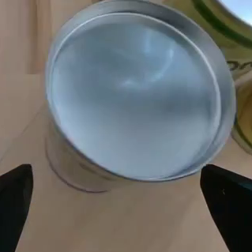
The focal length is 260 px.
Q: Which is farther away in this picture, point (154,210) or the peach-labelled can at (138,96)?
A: point (154,210)
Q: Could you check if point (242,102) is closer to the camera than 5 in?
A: nope
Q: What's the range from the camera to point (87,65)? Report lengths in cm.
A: approx. 9.5 cm
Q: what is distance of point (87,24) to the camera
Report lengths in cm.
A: approx. 9.7 cm
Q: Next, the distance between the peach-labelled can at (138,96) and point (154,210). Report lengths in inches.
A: approx. 4.1 in
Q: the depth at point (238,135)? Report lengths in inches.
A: approx. 8.2 in
